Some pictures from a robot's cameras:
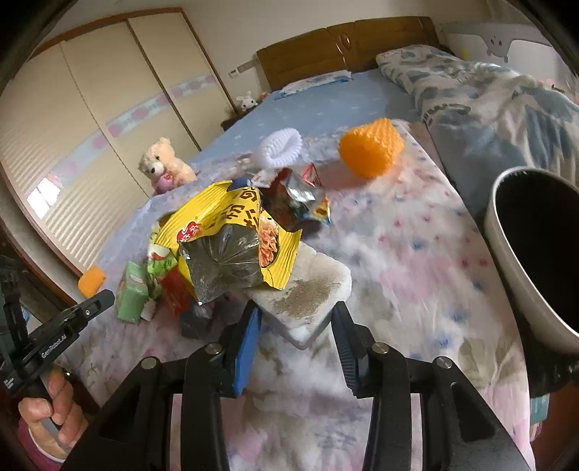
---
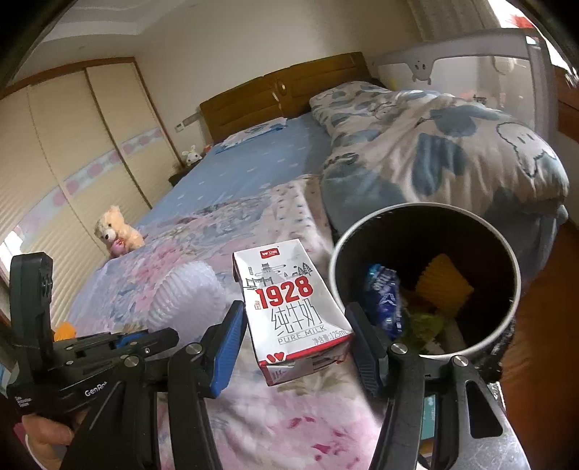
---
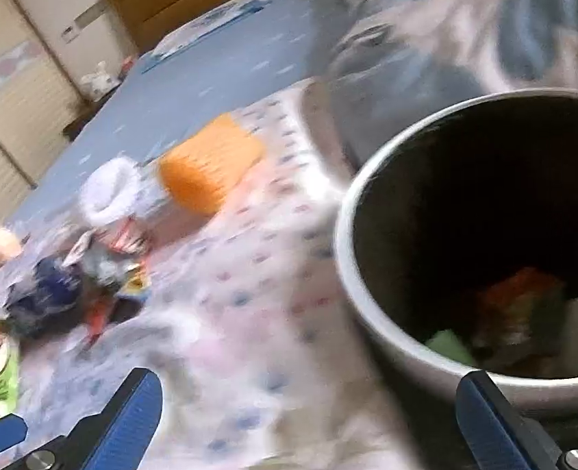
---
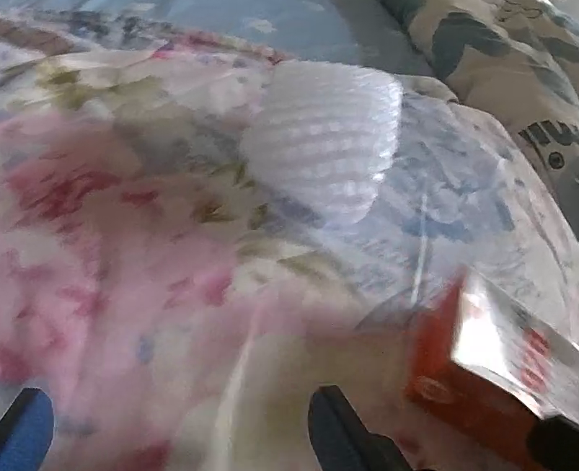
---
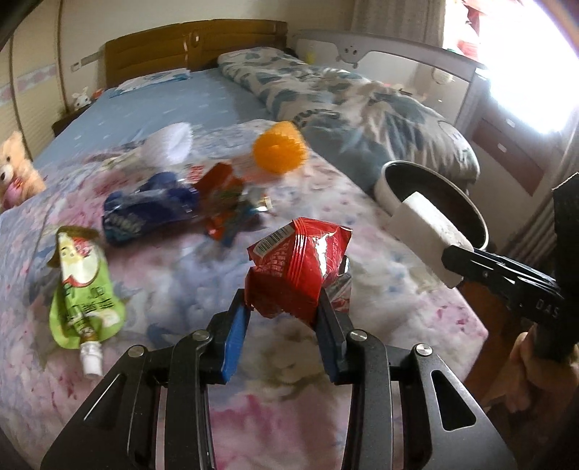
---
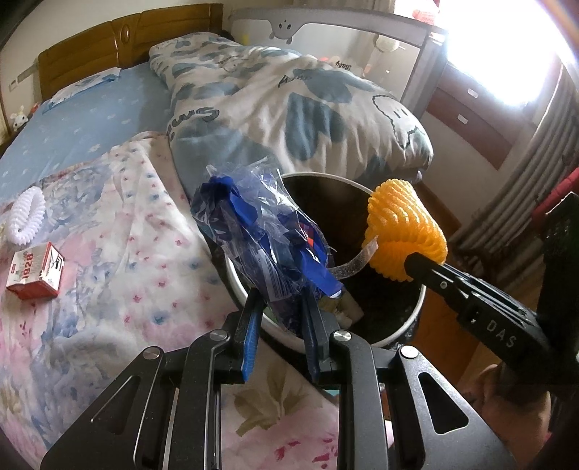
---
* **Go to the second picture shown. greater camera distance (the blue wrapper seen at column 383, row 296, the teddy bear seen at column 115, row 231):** The teddy bear
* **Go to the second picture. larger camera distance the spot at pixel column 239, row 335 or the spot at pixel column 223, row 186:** The spot at pixel column 223, row 186
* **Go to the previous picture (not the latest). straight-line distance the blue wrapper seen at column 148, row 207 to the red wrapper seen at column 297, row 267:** 0.144 m
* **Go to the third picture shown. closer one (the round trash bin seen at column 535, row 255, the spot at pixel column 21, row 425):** The spot at pixel column 21, row 425
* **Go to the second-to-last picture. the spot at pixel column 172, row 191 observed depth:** 0.178 m
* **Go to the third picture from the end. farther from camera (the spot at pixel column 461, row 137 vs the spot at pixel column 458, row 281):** The spot at pixel column 461, row 137
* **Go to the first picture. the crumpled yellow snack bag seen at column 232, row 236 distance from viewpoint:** 0.099 m
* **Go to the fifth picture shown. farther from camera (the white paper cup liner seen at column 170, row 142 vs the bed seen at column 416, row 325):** The white paper cup liner
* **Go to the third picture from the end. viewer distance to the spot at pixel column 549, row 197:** 0.295 m
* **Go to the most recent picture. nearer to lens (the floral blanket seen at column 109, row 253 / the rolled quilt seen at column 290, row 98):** The floral blanket
